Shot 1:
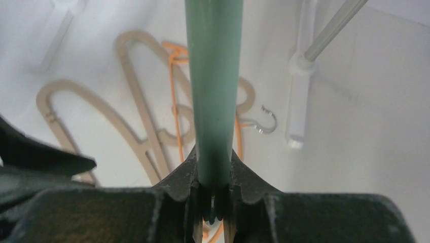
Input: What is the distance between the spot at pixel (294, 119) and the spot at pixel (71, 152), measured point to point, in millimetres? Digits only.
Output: 370
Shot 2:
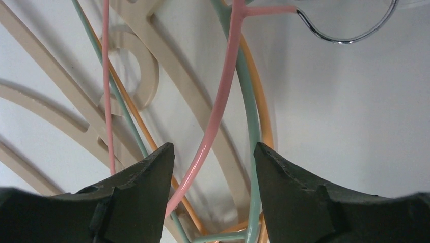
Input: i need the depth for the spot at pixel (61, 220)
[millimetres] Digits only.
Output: 46
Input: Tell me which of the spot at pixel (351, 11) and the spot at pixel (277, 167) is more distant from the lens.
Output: spot at pixel (351, 11)
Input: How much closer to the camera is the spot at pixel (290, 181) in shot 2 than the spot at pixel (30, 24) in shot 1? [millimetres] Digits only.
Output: 374
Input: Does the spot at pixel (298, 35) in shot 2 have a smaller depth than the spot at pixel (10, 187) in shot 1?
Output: Yep
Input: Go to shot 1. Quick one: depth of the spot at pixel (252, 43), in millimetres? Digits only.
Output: 488
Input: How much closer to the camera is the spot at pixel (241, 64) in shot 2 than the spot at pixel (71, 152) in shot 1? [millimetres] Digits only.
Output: 110
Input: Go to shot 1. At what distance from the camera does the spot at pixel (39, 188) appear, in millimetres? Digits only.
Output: 193
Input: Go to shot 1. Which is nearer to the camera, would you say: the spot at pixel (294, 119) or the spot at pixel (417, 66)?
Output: spot at pixel (294, 119)
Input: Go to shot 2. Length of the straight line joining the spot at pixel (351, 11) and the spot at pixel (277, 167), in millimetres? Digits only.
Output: 123
